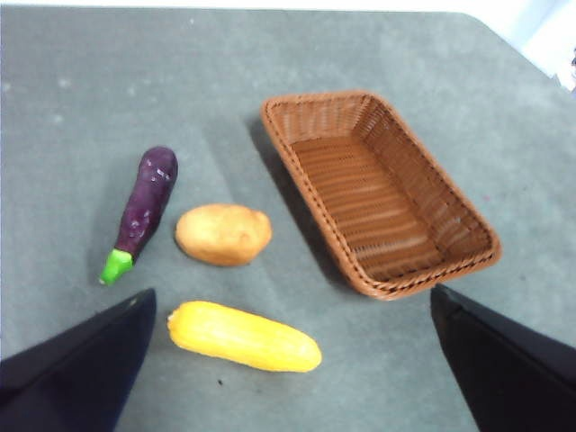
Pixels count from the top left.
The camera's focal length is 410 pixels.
Query: If the basket near (x=402, y=231) were slid sideways to the nearer side edge of the photo, which edge would it reach, left or right?
1) right
2) left
Result: 1
Query: Would the eggplant mostly fit inside a crop of the image's right half?
1) yes
2) no
Result: 2
Query: Would the eggplant mostly fit inside a crop of the image's left half?
1) yes
2) no
Result: 1
Query: When packing items in order from the camera's right side to its left side, would the gripper be packed before the corn?
1) yes
2) no
Result: 1
